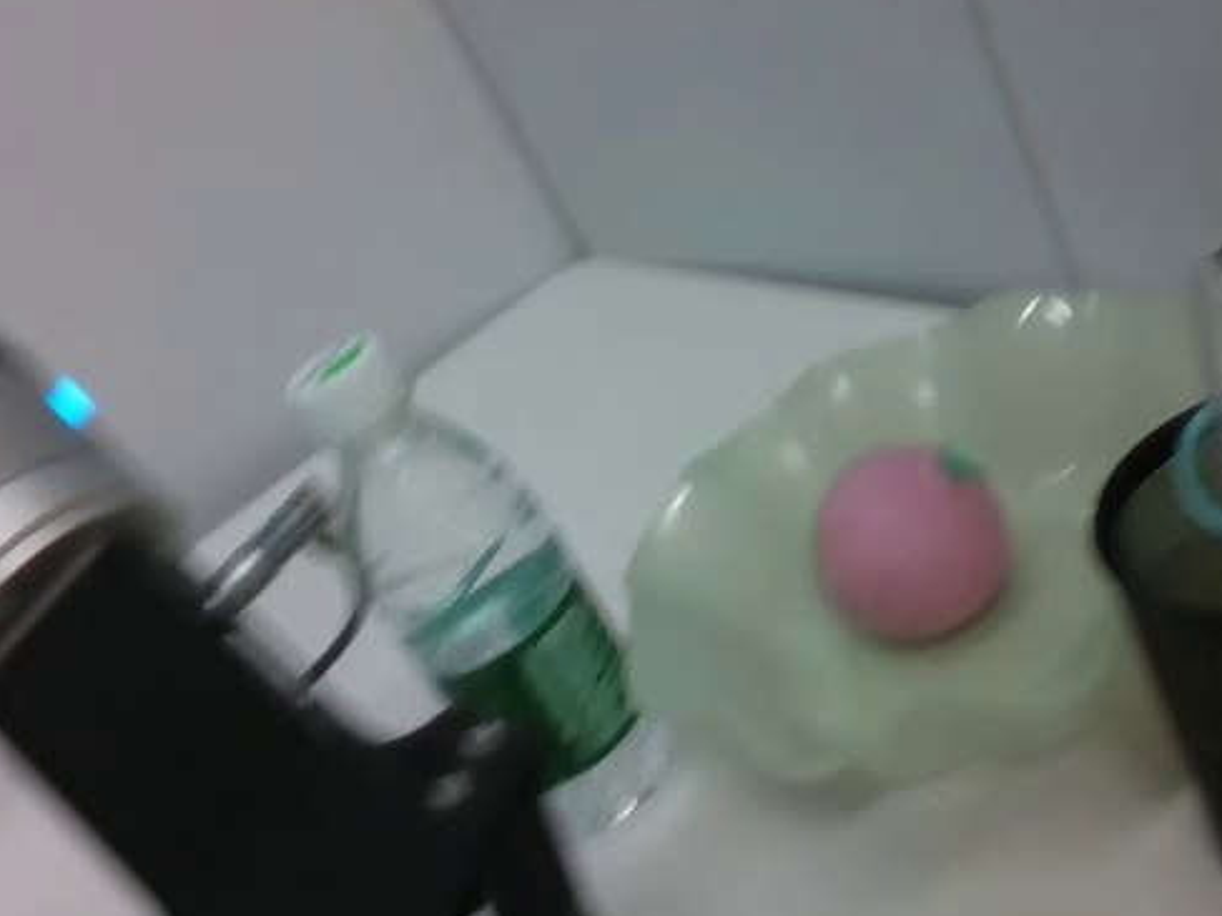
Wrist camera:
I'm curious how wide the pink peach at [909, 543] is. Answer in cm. 6.2 centimetres.
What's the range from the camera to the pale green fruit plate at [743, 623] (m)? 0.524 metres.
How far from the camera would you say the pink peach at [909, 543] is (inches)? 18.6 inches.
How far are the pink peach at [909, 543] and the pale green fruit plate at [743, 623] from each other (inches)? 3.0 inches.
